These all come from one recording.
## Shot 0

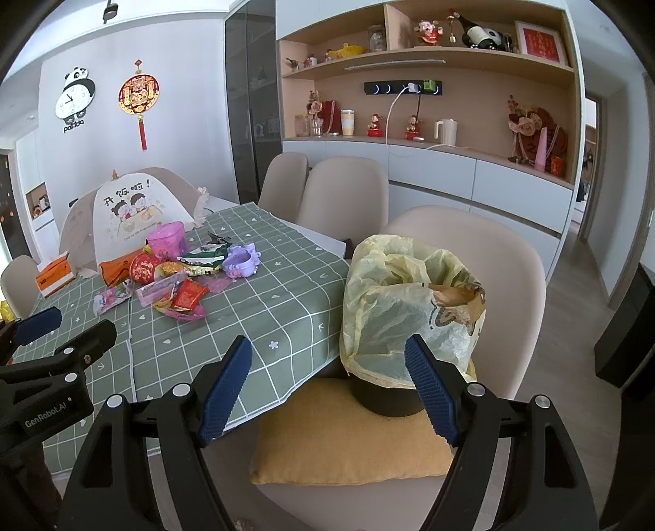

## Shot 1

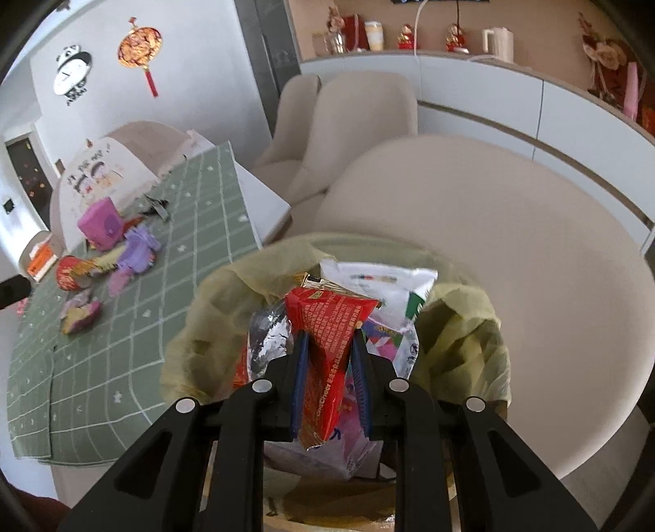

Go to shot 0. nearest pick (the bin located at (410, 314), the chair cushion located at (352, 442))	the bin
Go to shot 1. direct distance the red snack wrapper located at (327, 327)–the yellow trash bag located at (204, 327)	3.8 inches
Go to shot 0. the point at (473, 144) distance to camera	38.4 inches
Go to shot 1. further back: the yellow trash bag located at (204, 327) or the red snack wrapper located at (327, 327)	the yellow trash bag
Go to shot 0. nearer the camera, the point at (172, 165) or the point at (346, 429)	the point at (346, 429)
